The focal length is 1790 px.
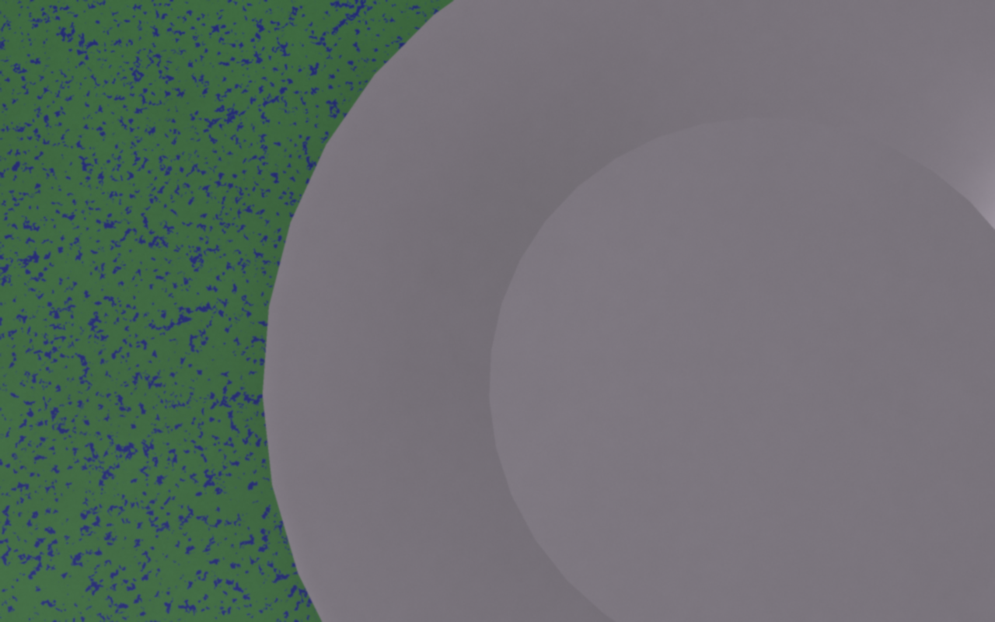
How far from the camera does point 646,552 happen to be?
319 millimetres

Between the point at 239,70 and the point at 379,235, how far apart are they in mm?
49

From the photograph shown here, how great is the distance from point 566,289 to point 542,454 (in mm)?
31

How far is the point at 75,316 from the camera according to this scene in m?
0.333

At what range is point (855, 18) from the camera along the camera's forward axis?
33.6 centimetres

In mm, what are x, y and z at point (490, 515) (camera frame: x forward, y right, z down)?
(318, -1, 36)

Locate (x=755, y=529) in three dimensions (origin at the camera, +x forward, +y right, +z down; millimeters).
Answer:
(320, 46, 39)

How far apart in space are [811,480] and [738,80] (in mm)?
76

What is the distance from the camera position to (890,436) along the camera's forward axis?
0.324 m

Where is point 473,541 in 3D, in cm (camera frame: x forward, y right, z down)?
(31.4, -0.4, 4.0)

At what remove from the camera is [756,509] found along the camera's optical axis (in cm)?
32.1

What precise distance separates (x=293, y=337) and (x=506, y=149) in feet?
0.175

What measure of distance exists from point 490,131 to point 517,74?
0.012m

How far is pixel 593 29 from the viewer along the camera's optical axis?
1.098 feet

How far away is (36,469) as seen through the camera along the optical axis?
32.6 centimetres

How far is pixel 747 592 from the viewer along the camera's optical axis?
0.317 metres

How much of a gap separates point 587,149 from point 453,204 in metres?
0.028

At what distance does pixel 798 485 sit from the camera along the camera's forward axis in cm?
32.2
